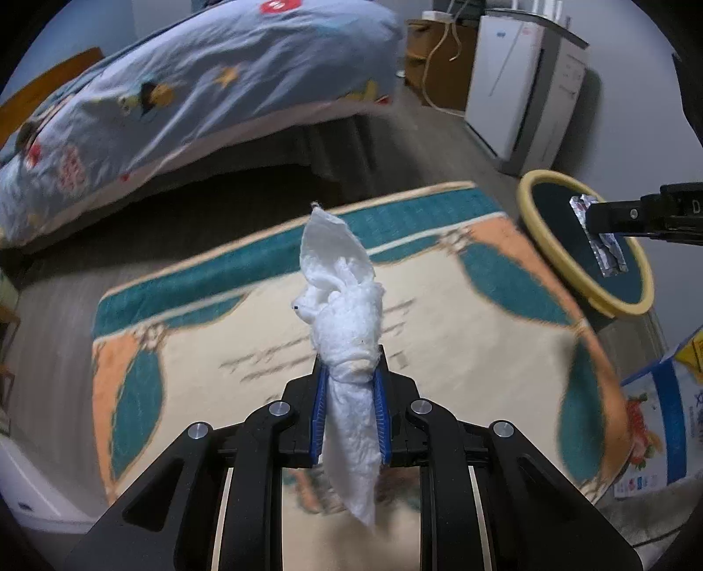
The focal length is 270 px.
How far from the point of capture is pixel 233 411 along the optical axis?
17.7 cm

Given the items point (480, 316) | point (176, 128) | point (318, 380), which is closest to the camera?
point (318, 380)

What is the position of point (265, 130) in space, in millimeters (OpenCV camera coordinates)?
(-144, -265, 377)

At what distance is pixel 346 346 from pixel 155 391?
0.200m

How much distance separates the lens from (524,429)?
161 mm

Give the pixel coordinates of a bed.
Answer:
(176,88)

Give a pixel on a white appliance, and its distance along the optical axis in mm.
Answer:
(519, 88), 521 mm

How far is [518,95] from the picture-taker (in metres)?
0.538

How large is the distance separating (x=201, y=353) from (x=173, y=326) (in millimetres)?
45

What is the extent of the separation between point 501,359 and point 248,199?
2.259ft

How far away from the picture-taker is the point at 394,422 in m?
0.075

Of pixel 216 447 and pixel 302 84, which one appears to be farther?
pixel 302 84

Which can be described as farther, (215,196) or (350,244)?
(215,196)

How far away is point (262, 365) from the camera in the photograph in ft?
0.654

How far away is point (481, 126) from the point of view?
0.807 metres

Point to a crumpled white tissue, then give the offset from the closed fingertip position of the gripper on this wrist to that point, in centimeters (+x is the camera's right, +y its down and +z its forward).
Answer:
(347, 334), offset (-0.1, -1.8, -2.8)

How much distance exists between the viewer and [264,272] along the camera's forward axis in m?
0.242

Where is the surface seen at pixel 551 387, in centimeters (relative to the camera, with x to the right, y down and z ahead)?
(17.3, 8.4, 17.6)

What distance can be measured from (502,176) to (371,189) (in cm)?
51.5

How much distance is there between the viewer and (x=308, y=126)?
408mm
